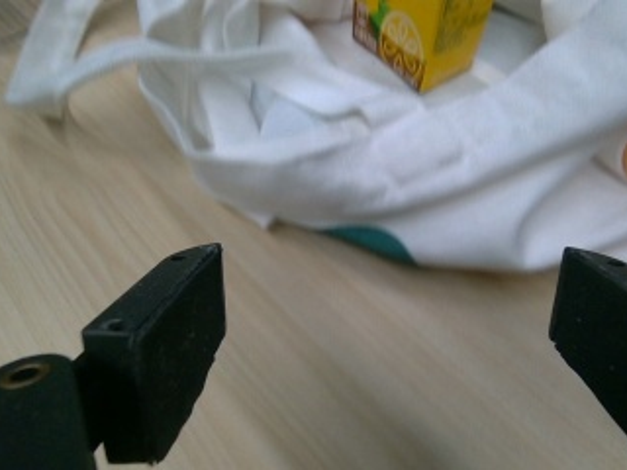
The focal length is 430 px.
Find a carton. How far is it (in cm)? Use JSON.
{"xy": [422, 34], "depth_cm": 20.7}
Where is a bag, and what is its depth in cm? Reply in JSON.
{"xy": [481, 167], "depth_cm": 15.4}
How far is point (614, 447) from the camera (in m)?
0.143
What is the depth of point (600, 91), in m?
0.144
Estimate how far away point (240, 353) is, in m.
0.162
